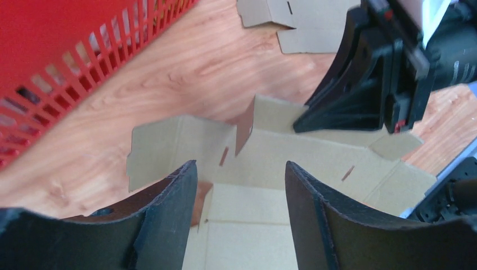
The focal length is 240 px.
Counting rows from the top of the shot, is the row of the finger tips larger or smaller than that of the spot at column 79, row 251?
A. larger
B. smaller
B. smaller
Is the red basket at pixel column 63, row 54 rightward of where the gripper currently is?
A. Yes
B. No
B. No
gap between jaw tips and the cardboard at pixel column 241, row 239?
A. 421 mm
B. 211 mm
B. 211 mm
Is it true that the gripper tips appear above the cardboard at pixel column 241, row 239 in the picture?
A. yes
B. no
A. yes
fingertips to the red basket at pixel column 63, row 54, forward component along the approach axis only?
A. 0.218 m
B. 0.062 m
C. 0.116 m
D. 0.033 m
C. 0.116 m
